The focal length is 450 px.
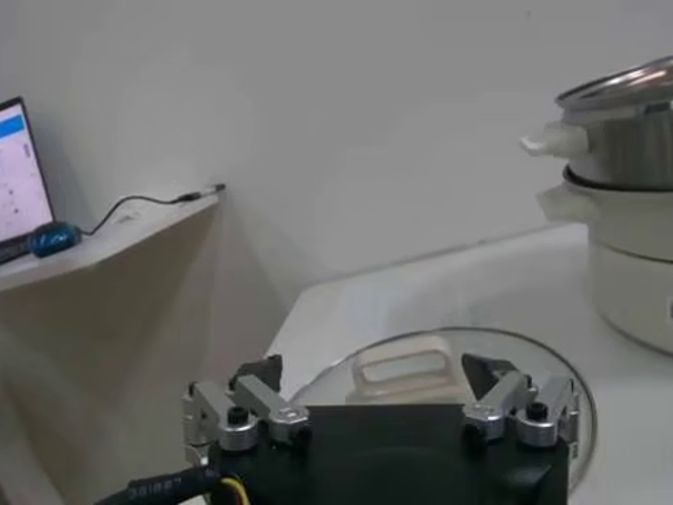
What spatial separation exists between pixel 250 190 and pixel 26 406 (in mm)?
772

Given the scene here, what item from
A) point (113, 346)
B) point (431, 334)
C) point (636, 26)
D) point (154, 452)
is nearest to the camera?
point (431, 334)

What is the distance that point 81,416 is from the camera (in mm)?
1023

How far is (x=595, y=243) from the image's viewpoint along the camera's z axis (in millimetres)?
400

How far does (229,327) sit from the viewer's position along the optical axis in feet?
2.904

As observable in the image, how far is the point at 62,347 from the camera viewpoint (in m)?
0.975

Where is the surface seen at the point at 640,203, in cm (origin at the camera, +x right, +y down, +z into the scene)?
(22.5, -3.6, 32.5)

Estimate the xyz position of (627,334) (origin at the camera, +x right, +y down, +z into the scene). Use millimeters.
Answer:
(259, 73, 390)

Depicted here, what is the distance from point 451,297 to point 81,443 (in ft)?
3.130

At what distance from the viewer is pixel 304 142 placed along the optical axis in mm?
755

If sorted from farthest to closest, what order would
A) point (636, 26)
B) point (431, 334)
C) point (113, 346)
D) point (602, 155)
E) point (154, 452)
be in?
1. point (154, 452)
2. point (113, 346)
3. point (636, 26)
4. point (431, 334)
5. point (602, 155)

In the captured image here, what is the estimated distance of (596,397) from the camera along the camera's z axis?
0.345 metres

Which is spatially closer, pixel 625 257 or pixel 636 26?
pixel 625 257

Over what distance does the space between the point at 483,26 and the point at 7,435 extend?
1163 millimetres

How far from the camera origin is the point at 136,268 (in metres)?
0.884

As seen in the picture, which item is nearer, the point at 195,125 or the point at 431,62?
the point at 431,62

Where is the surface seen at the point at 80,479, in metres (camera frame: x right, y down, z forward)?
(-0.618, 0.547, 1.089)

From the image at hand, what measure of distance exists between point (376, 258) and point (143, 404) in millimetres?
612

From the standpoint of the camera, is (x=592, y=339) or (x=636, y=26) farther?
(x=636, y=26)

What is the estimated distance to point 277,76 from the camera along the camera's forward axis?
73.2 cm

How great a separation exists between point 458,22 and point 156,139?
0.535 m

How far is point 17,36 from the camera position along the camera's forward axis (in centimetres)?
79.4

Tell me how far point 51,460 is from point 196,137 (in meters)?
0.876
